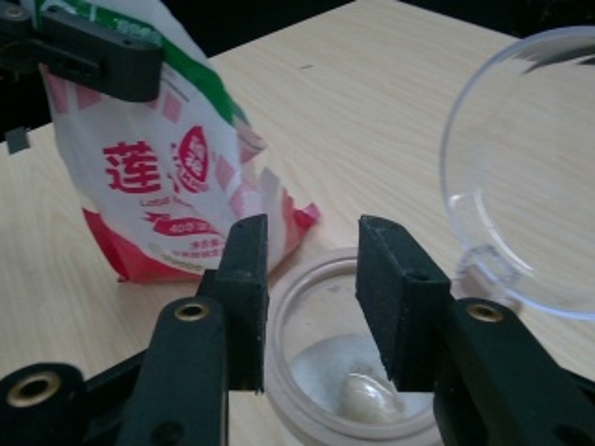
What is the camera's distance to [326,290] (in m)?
0.172

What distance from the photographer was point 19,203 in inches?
13.39

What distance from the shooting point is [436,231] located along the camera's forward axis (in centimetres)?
29.3

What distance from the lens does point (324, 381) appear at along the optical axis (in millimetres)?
225

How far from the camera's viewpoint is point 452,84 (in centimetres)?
42.3

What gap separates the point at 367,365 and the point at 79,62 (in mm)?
202

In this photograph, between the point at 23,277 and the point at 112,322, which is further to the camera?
the point at 23,277

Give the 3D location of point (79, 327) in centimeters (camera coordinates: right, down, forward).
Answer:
(-14.3, 6.9, 25.6)

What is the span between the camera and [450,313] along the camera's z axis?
0.241ft

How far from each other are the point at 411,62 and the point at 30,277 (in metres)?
0.430

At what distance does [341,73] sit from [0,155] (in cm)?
36.7

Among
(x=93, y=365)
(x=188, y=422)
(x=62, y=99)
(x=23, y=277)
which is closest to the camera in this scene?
(x=188, y=422)

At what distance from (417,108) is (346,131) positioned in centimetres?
7.7

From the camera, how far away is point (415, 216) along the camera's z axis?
0.998 ft

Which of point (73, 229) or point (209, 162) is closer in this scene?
point (209, 162)

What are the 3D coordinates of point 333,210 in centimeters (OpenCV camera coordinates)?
(2.8, -0.9, 31.3)

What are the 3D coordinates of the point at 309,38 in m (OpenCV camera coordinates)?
(0.015, -0.239, 0.521)

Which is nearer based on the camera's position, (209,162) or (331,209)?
(209,162)

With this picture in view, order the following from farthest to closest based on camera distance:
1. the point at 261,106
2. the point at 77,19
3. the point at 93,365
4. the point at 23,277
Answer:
the point at 261,106 → the point at 23,277 → the point at 93,365 → the point at 77,19

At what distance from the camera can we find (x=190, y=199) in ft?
0.568

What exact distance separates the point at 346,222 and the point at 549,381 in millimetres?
249

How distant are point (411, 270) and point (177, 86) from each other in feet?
0.362

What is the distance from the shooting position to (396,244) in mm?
90
